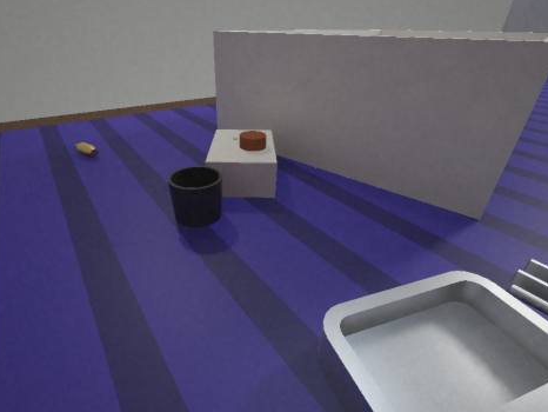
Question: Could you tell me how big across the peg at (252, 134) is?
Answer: 0.021 m

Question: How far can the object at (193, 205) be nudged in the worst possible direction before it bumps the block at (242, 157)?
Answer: 0.008 m

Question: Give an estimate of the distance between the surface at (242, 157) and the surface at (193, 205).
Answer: 0.059 m

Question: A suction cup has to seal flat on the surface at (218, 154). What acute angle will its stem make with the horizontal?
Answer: 90°

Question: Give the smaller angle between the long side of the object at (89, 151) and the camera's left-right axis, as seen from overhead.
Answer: 31°

